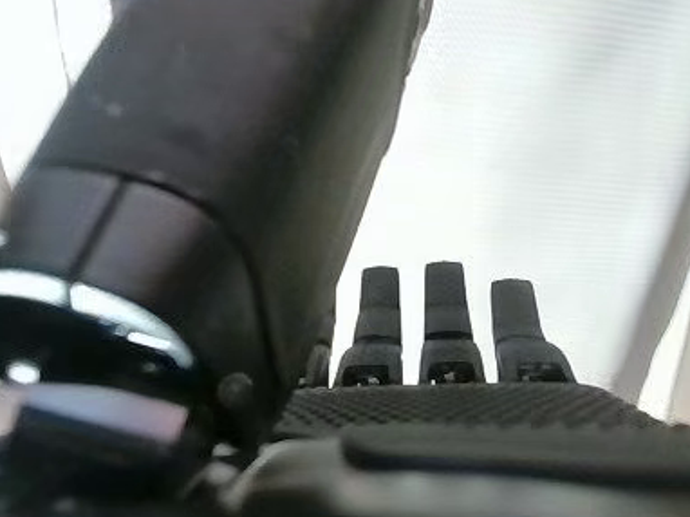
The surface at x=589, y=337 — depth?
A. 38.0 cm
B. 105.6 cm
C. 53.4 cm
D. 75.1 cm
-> A
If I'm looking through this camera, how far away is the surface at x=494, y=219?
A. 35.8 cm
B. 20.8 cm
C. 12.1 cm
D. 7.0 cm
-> A
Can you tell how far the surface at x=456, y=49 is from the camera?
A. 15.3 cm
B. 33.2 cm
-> B
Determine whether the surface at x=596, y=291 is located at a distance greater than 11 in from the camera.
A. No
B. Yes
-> B
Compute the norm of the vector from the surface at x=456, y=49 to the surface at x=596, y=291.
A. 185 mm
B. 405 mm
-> A
